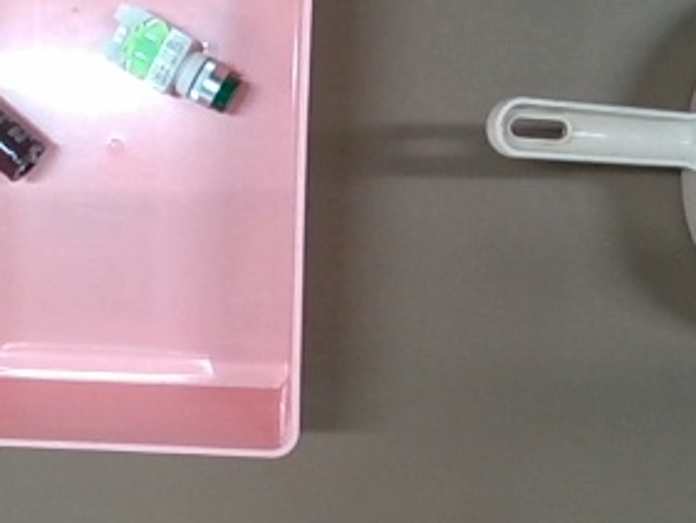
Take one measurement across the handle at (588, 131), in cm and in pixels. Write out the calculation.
Actual size ≈ 11.7 cm
Edge pixels: (488, 126), (693, 138)
Apparent size = √((693 - 488)² + (138 - 126)²) = 205 px
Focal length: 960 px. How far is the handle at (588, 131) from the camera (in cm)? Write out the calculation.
Depth = focal length × actual size / apparent size = 960 × 11.7 / 205 = 54.8 cm
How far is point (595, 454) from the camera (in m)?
0.61
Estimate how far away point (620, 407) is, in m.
0.60
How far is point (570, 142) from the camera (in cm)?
51.4
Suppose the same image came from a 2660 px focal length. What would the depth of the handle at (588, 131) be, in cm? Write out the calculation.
Depth = focal length × actual size / apparent size = 2660 × 11.7 / 205 = 151.8 cm
